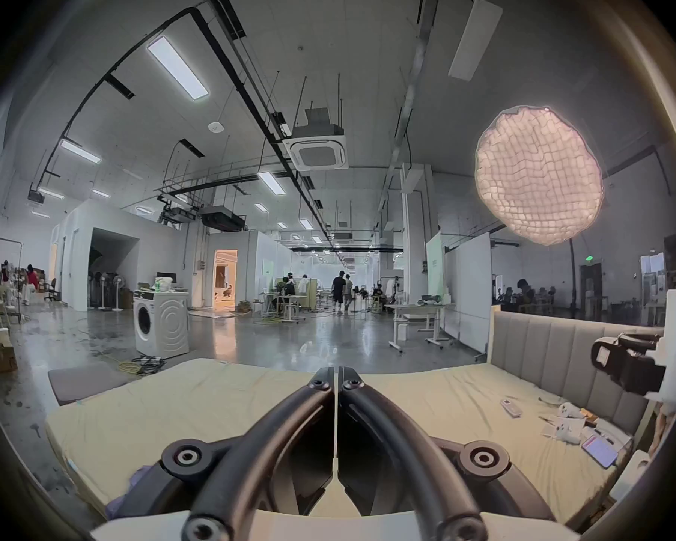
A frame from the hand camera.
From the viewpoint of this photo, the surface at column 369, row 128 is 4.98 m away.
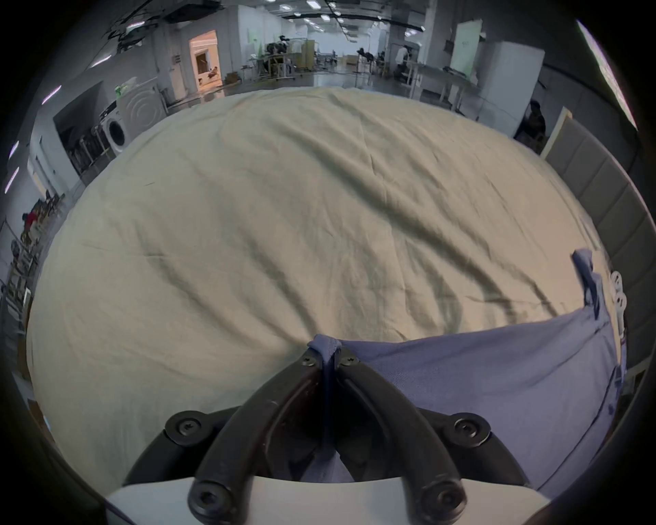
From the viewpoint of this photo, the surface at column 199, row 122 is 0.32 m away.
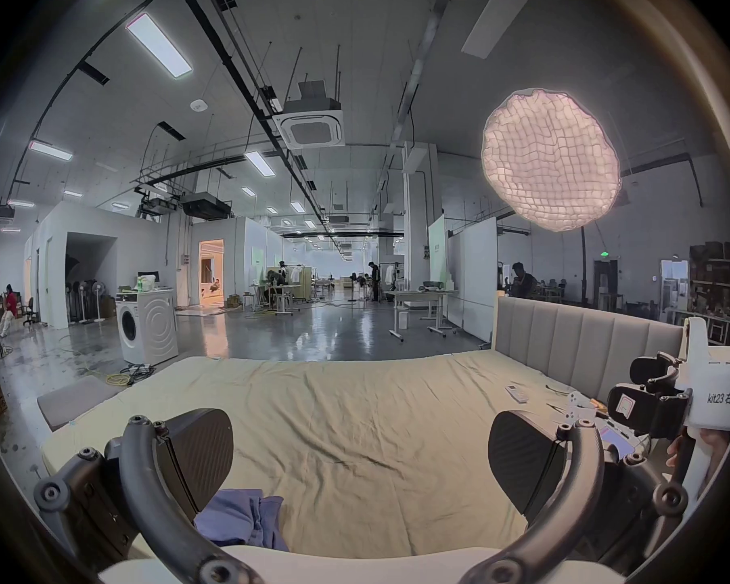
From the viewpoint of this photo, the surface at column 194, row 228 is 6.58 m away.
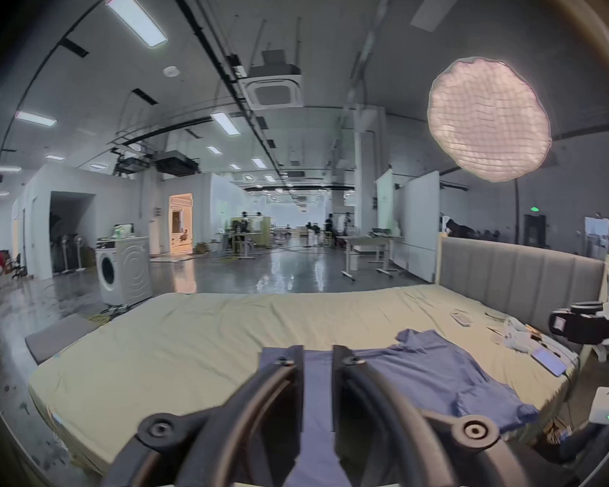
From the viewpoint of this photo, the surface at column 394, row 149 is 7.39 m away.
